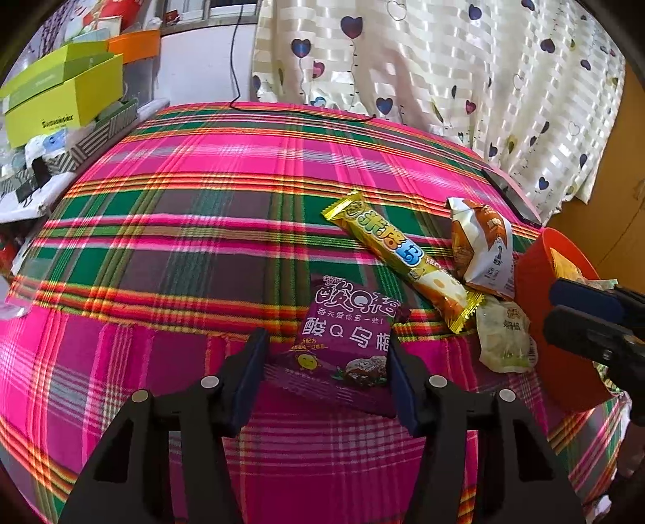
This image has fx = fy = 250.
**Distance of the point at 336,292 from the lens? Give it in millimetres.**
Roughly 123 mm.

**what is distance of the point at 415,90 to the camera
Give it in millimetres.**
Roughly 428 mm.

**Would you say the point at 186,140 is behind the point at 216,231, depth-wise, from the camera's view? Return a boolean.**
True

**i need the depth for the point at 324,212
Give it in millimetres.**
Roughly 197 mm.

